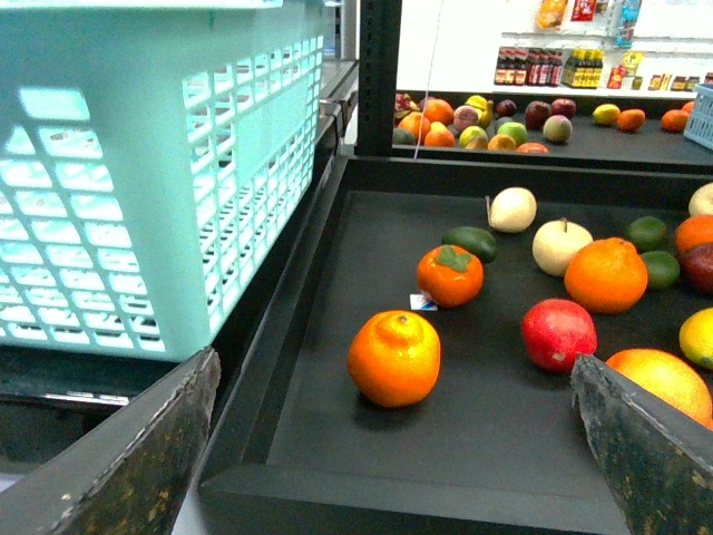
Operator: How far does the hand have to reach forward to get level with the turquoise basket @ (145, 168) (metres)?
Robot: Roughly 0.117 metres.
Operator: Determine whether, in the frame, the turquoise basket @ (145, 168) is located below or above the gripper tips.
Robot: In the frame, the turquoise basket @ (145, 168) is above the gripper tips.
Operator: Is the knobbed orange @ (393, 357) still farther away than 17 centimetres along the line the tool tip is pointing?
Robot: Yes
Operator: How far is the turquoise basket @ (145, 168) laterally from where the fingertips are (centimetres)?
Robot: Looks like 10.3 centimetres to the left.
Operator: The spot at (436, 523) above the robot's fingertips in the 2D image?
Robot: No.
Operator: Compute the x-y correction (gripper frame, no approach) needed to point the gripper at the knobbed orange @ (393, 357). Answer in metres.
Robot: It's 0.028 metres to the right and 0.212 metres down in the gripper's frame.
